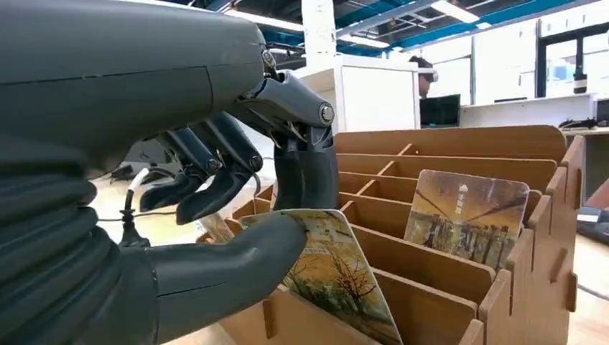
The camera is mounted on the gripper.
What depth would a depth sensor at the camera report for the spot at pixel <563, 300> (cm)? It's about 17.3 cm away.
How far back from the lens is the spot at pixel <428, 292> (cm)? The spot at pixel <428, 292> sits about 11.8 cm away.
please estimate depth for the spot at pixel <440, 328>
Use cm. Roughly 11.8 cm from the viewpoint.
